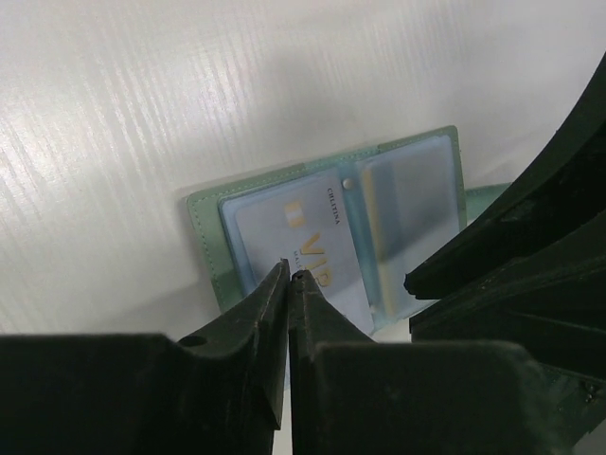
1. Depth of the card holder seen at (408, 204) from the viewer?
1) 206 mm
2) 339 mm
1
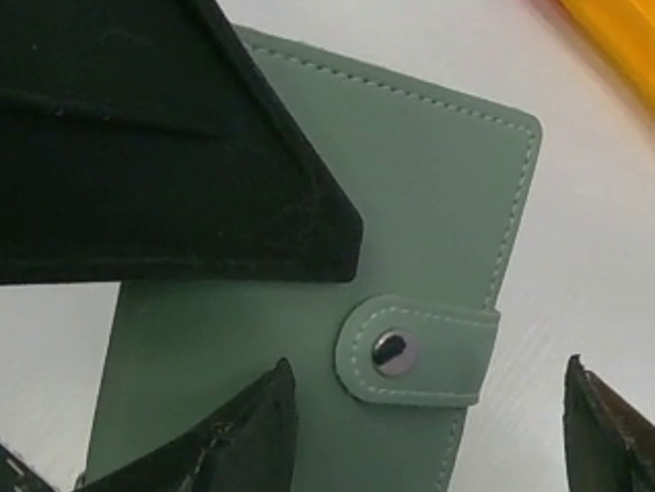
2. Depth of point (217, 258) from the viewer?
1) 61 mm
2) 136 mm
3) 202 mm
4) 91 mm
2
